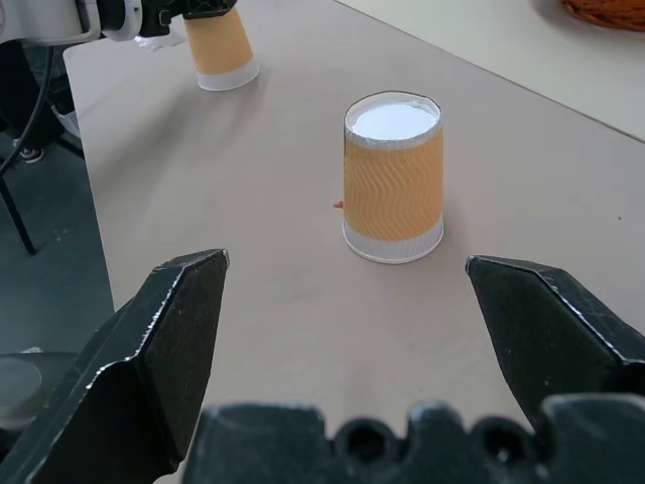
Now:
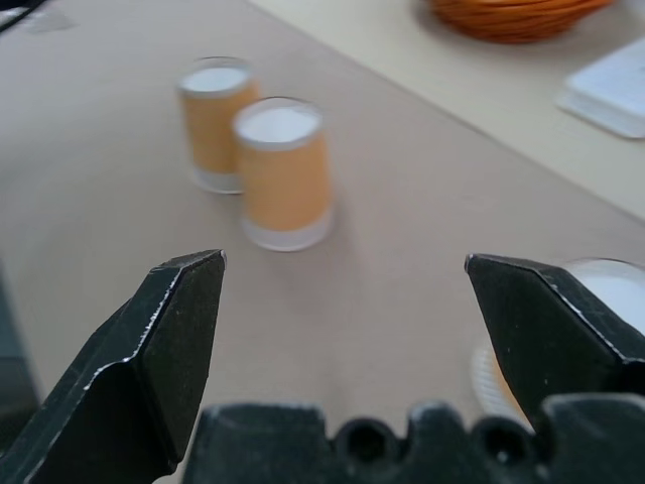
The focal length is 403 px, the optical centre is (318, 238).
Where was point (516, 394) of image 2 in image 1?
on the gripper
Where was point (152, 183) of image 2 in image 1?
[251, 184]
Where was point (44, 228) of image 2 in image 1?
[148, 225]
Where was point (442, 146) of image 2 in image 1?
[577, 152]
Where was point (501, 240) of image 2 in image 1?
out of view
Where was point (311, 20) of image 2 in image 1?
[418, 20]
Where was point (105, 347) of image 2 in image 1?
on the gripper
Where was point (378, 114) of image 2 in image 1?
[495, 116]
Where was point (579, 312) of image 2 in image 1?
on the gripper
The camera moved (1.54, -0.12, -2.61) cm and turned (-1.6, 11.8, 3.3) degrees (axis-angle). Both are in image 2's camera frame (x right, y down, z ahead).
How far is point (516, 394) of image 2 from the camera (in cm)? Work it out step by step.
Same point in image 1: it moves with the camera, so can't triangulate
Depth by eye ≈ 8.2 cm
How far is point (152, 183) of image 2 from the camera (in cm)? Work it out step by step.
Same point in image 1: (251, 184)
Lens distortion: small
With the camera's turn undone = (251, 184) rotated by (1.6, -11.8, -3.3) degrees = (157, 176)
Shift in y = 176 − 183 = -7 px, too small to triangulate
Depth by eye ≈ 33.6 cm
